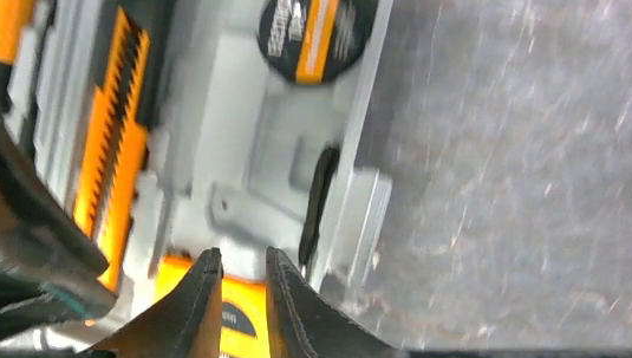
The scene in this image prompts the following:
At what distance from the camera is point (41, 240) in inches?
5.20

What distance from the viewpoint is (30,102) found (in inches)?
8.67

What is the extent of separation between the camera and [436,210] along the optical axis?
221mm

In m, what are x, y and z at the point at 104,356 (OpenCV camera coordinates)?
(-0.030, 0.025, 0.067)

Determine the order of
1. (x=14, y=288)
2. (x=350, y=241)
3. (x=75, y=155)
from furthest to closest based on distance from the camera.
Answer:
(x=75, y=155) → (x=350, y=241) → (x=14, y=288)

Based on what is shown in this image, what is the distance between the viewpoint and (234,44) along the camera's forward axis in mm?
210

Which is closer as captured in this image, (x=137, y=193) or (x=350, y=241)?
(x=350, y=241)

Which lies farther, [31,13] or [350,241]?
[31,13]

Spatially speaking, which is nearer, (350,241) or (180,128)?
(350,241)

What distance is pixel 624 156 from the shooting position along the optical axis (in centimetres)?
21.5

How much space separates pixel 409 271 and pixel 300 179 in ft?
0.200

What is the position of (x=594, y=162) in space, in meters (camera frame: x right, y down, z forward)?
(0.108, -0.006, 0.215)

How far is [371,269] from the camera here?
0.737 feet

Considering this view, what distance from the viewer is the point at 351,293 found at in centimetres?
22.6

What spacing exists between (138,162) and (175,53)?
0.052 metres

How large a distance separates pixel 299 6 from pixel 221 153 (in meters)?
0.066

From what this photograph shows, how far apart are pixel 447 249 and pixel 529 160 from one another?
0.159 ft

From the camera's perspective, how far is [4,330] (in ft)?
0.473

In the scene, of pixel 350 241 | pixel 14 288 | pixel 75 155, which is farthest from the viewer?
pixel 75 155

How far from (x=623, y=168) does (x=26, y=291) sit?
0.720 feet

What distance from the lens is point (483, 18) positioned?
217mm

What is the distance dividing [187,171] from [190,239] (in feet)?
0.098

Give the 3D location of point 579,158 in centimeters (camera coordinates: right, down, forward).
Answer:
(10.2, -0.8, 21.6)
